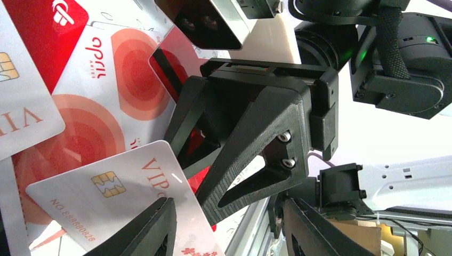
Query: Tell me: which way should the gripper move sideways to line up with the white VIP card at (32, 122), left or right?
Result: left
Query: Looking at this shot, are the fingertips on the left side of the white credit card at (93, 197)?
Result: nope
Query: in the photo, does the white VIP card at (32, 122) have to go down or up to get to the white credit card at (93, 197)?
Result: down
